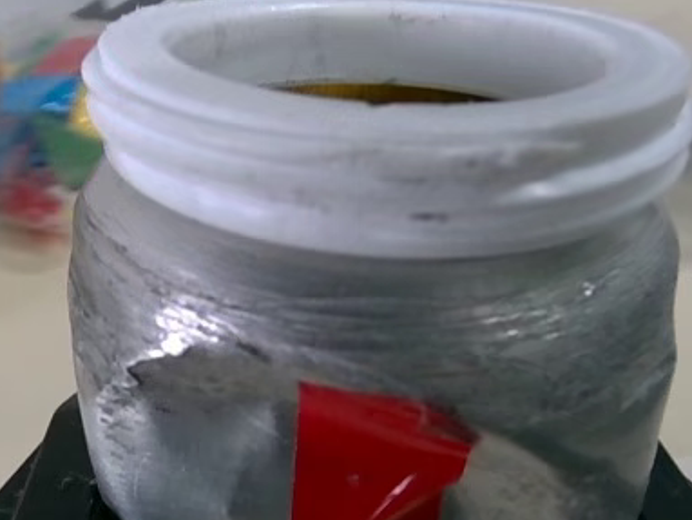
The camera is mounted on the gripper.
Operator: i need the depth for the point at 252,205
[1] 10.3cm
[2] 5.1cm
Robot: [2]
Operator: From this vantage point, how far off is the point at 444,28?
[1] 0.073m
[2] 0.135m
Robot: [1]
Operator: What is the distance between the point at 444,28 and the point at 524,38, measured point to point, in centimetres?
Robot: 0.8cm
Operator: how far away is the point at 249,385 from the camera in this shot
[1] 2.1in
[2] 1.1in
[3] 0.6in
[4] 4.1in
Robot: [1]
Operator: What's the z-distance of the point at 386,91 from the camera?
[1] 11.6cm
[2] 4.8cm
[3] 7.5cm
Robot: [3]
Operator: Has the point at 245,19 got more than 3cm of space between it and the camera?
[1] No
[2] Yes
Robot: [2]
